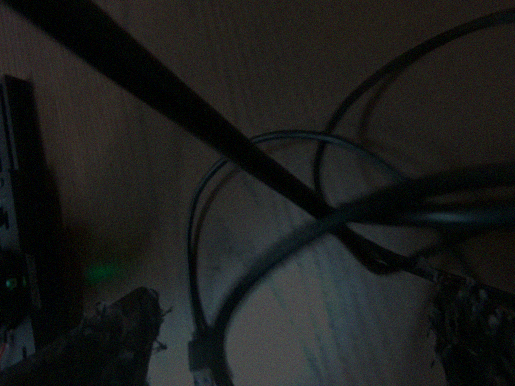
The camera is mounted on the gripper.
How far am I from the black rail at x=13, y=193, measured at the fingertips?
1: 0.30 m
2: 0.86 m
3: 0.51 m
1
